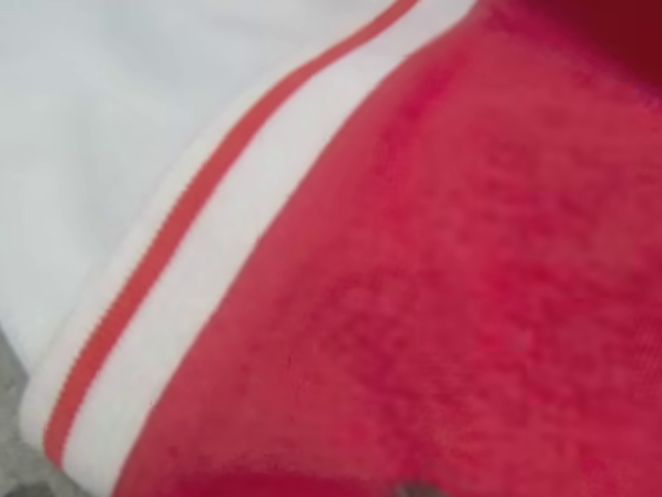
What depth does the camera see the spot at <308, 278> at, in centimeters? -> 10.7 cm
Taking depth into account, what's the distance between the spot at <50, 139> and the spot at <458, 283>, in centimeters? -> 7.9 cm
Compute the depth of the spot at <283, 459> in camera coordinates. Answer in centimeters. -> 9.9 cm
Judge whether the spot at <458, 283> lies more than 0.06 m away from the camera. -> yes
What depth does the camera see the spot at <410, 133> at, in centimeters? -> 12.0 cm
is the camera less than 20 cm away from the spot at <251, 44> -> yes
